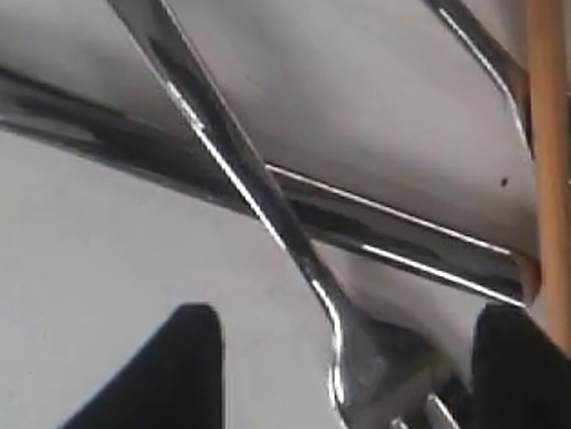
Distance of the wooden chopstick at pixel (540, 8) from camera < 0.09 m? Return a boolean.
false
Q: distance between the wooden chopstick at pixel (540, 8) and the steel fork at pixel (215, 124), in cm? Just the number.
6.2
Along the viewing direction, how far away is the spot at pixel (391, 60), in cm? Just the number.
16.1
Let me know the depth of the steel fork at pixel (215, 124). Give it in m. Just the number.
0.158
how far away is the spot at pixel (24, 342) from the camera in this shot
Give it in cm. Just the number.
15.9
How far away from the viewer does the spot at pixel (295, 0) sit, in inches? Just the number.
6.2
